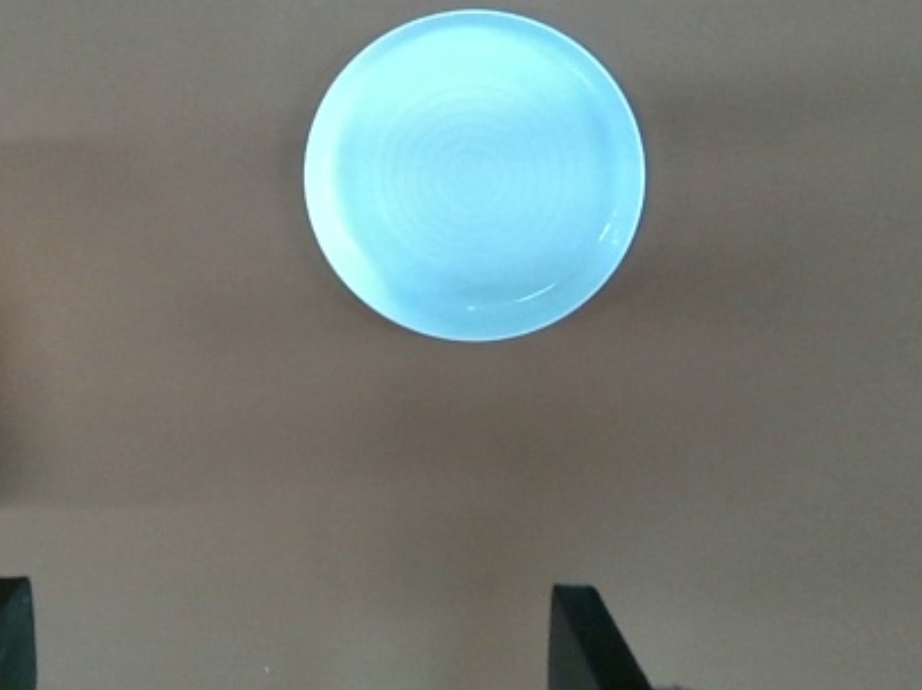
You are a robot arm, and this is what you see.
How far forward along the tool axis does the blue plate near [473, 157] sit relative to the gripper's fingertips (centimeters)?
33.3

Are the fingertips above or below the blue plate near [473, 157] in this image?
below

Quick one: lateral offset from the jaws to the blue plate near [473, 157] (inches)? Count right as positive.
+3.0

